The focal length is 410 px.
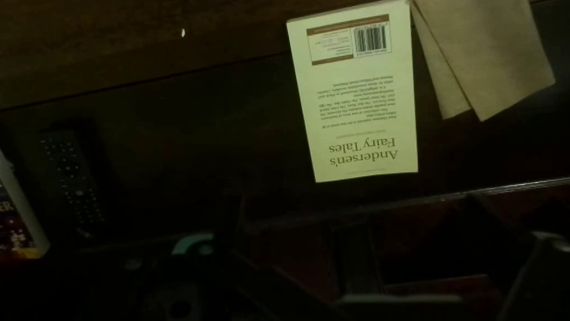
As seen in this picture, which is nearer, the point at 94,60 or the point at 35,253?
the point at 94,60

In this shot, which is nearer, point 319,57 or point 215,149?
point 319,57

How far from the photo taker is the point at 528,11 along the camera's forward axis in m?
0.439

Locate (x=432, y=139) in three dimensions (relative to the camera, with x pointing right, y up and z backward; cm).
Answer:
(18.5, 2.6, -51.2)

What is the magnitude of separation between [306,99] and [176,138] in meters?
0.179

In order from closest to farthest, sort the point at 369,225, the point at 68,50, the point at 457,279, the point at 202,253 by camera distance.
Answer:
the point at 202,253, the point at 457,279, the point at 68,50, the point at 369,225

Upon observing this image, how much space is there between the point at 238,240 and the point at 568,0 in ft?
1.588

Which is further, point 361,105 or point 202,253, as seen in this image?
point 361,105

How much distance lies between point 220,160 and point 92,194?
0.172 meters

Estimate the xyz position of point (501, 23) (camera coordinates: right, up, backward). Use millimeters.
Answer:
(236, 149, -446)

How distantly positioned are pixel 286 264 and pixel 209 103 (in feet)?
0.726

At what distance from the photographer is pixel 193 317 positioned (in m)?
0.116

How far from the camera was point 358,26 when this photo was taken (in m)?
0.430

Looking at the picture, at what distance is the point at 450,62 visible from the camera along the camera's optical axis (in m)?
0.465

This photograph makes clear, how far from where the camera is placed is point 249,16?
0.458 m

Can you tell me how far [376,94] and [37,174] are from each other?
0.464 metres

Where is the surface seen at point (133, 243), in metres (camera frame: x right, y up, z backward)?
(-0.224, -0.123, -0.601)

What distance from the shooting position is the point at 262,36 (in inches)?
18.35

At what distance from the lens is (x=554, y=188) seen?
1.755 ft

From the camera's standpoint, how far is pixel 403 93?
0.458 meters

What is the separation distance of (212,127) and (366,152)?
19.6cm

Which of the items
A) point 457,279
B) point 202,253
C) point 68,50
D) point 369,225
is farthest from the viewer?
point 369,225

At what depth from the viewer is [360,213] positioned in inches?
22.21
